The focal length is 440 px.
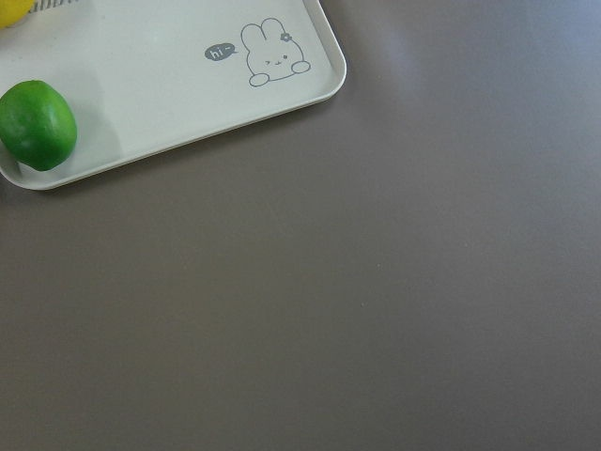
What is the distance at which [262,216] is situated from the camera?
371 millimetres

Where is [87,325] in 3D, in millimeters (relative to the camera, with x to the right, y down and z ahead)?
(-164, 75, 336)

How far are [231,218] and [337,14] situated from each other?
225 mm

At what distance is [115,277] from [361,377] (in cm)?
21.2

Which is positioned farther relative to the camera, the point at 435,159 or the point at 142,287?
the point at 435,159

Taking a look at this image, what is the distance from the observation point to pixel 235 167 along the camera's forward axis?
1.235 feet

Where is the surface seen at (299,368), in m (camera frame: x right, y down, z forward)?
(-0.001, 0.112, 0.349)

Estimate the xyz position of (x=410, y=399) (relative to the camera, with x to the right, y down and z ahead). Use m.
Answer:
(0.089, 0.139, 0.355)

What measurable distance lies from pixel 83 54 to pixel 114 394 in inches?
11.21

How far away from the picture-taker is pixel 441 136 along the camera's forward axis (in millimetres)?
406

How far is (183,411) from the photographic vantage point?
332 millimetres

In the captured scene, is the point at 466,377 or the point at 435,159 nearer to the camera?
the point at 466,377

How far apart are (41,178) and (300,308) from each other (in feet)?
0.766

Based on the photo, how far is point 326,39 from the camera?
40.9cm

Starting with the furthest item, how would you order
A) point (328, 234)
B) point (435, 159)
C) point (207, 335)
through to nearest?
point (435, 159), point (328, 234), point (207, 335)

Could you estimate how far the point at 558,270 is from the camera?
0.394 metres

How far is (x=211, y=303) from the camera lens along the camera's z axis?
35.1 cm

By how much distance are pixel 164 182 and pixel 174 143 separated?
0.034 m

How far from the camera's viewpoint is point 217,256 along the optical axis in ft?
1.178

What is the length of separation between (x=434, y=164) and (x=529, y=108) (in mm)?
118

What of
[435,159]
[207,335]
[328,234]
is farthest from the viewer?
[435,159]

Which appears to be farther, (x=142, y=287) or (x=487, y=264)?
(x=487, y=264)

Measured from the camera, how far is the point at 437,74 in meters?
0.419
